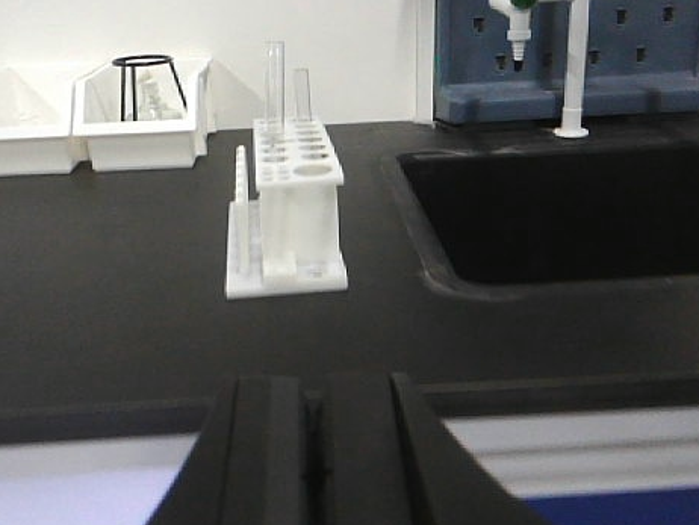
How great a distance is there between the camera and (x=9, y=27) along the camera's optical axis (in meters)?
1.08

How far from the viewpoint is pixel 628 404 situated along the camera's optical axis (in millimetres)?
492

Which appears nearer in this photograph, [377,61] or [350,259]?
[350,259]

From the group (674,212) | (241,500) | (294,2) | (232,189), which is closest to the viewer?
(241,500)

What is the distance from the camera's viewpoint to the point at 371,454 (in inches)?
4.05

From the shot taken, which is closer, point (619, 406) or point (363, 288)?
point (619, 406)

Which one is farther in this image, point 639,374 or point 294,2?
point 294,2

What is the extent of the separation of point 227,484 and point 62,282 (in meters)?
0.59

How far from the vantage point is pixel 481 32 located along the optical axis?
110.3cm

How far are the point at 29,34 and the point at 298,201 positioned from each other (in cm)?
72.6

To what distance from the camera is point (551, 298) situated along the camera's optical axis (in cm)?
58.4

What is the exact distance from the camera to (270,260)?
61.0cm

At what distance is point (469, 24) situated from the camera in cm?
109.7

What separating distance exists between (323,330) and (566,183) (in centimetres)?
56.4

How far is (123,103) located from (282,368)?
65.6cm

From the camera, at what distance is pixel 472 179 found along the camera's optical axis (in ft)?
3.24

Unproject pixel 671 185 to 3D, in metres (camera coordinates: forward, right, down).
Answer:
(1.008, 0.419, -0.102)

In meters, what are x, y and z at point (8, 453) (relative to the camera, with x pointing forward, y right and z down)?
(0.465, -0.213, 0.119)

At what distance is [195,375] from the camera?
19.43 inches

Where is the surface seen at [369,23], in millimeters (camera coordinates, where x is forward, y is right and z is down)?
(1117, 31, -360)

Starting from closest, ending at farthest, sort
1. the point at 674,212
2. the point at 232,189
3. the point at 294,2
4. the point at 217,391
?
the point at 217,391, the point at 232,189, the point at 674,212, the point at 294,2

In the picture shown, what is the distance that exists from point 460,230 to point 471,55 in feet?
0.94

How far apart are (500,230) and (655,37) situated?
1.314 ft
